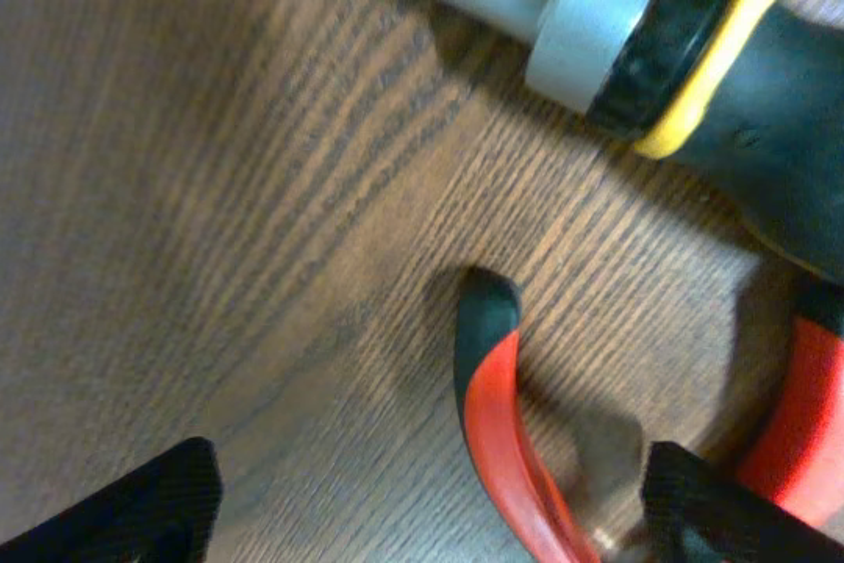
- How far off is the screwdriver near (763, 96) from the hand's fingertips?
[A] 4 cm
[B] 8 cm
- B
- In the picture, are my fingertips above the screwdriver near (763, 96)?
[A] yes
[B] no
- B
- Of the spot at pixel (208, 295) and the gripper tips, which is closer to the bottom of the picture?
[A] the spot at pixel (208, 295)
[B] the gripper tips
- B
